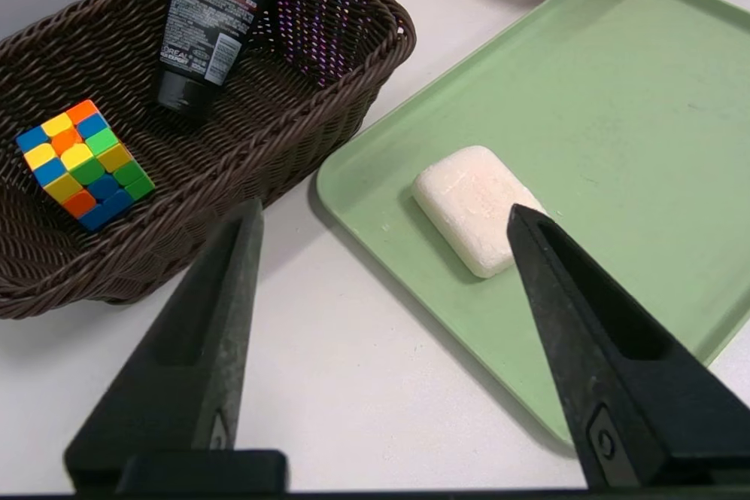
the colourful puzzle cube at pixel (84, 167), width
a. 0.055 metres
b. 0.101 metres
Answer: a. 0.055 metres
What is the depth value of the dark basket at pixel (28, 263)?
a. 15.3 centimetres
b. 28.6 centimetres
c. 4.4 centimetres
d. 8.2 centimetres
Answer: b. 28.6 centimetres
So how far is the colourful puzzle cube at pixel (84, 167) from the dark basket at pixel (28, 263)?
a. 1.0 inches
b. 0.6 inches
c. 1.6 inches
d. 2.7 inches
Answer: d. 2.7 inches
